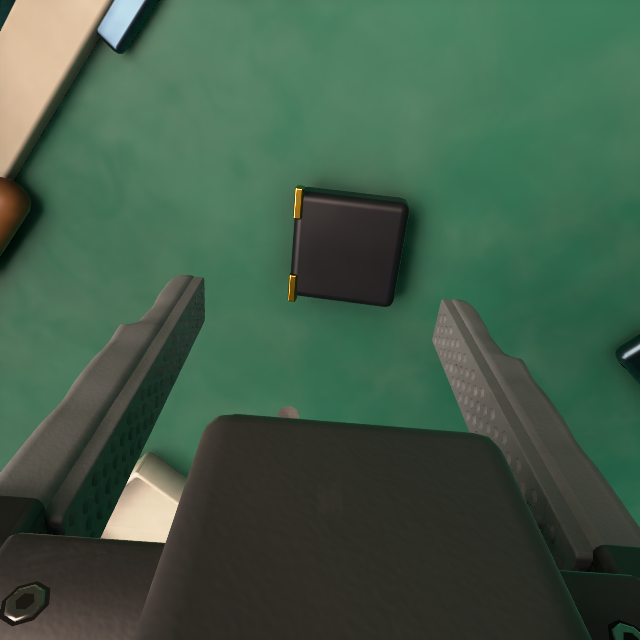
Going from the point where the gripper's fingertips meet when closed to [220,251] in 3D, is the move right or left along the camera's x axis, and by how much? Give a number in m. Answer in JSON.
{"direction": "left", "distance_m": 0.050}

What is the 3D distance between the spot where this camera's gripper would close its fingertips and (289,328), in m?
0.089

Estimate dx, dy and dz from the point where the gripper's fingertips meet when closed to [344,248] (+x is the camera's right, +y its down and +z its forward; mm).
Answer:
(10, -28, 47)

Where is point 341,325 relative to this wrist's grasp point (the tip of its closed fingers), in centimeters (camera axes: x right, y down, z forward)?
(1.1, 0.7, 8.3)

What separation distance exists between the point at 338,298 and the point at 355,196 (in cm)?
4.8

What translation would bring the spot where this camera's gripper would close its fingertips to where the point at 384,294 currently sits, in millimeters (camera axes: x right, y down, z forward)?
(29, -8, 55)

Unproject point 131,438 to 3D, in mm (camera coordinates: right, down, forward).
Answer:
(-40, 25, 101)

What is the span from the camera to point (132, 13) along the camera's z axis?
193 millimetres

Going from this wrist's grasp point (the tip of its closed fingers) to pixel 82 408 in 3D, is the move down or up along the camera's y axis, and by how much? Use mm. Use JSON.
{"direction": "down", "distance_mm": 21}

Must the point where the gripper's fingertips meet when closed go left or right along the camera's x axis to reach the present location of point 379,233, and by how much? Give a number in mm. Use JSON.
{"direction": "right", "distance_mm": 25}

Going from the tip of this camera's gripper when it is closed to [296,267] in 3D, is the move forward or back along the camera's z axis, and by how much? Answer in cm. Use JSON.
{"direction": "forward", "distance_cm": 5.4}

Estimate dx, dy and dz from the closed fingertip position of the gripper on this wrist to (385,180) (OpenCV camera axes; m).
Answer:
(0.029, -0.059, 0.047)

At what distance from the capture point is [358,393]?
26.9 cm

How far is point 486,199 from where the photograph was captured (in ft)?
0.705

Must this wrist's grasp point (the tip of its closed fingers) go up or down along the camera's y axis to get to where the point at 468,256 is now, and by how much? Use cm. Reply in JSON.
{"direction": "up", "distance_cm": 2.6}

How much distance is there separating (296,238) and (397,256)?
0.046 metres

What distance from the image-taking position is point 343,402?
0.897 ft

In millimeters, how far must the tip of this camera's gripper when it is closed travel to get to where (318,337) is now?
89

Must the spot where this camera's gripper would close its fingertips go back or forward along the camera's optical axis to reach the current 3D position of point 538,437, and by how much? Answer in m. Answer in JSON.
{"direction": "back", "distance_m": 0.067}

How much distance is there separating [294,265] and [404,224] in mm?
53
